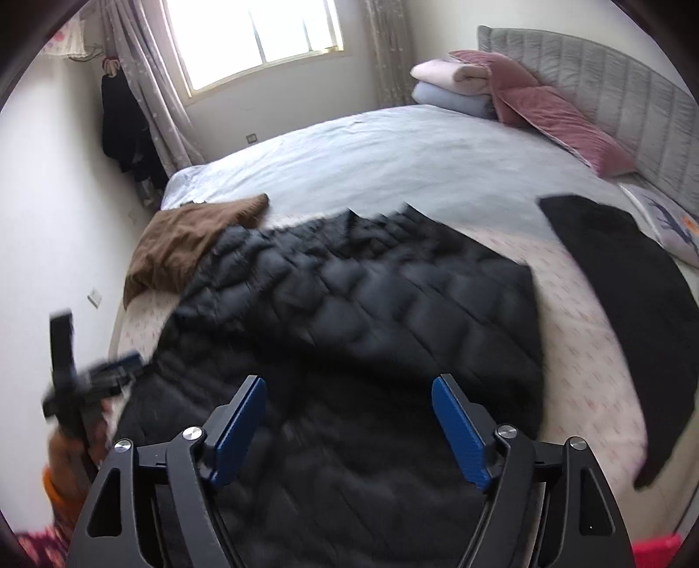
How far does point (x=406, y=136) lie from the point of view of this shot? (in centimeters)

88.1cm

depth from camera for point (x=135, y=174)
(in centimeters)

130.7cm

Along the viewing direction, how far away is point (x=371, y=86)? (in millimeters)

1856mm

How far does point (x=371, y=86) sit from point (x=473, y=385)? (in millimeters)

2597mm

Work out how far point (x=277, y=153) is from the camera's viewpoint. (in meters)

0.943m

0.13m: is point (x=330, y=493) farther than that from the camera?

yes

